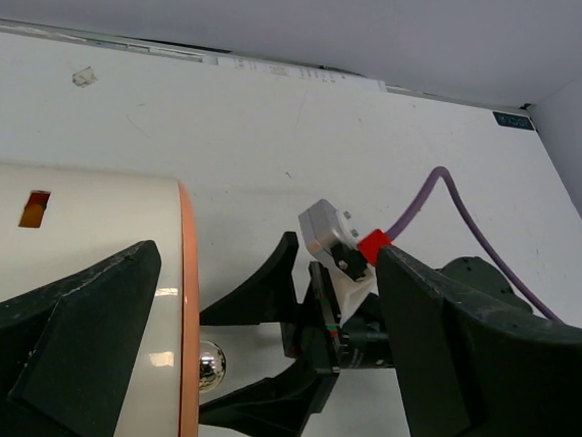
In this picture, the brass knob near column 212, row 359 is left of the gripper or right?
left
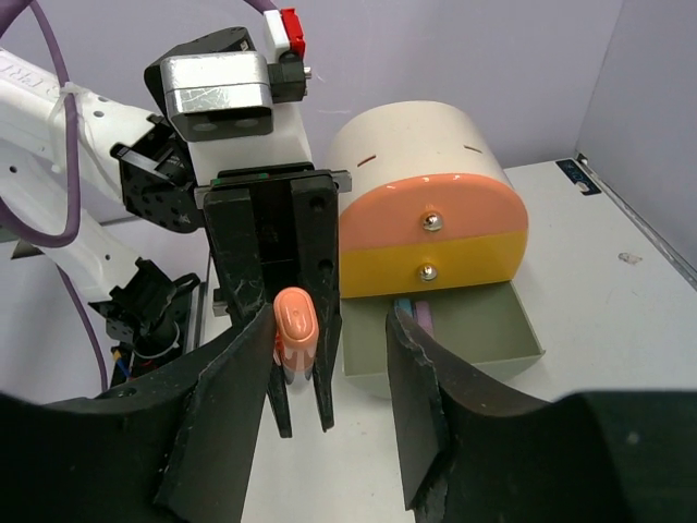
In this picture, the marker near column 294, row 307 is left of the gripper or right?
left
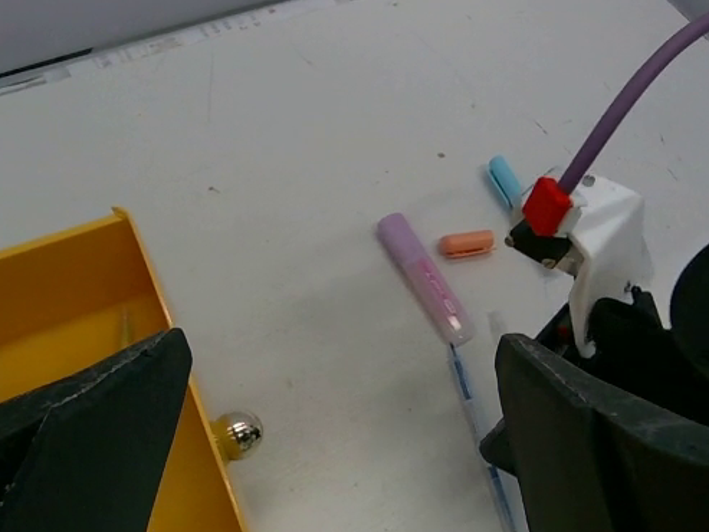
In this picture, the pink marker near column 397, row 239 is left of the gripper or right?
right
